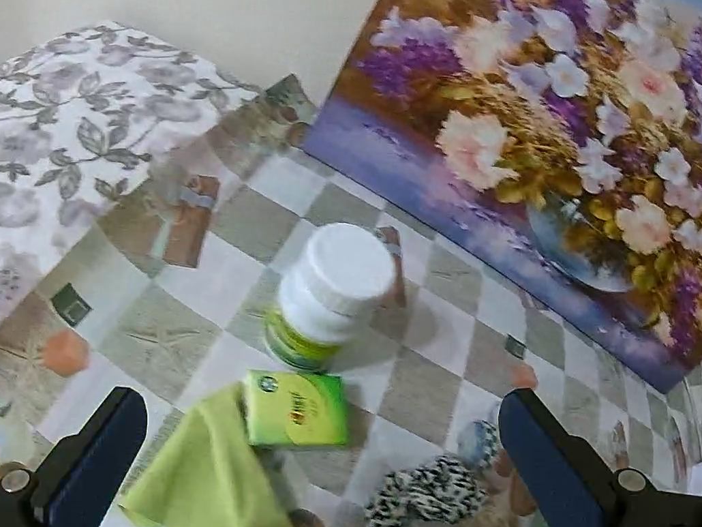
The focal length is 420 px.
1. Taking depth into account, what's the distance between the white pill bottle seen at 342,275 and the flower painting seen at 543,87? In centimeters, please.
28
2. How wide do my fingers need to spread to hold the white pill bottle seen at 342,275? In centimeters, please.
5
3. Can you tell me whether the flower painting seen at 543,87 or the white pill bottle seen at 342,275 is closer to the camera?
white pill bottle
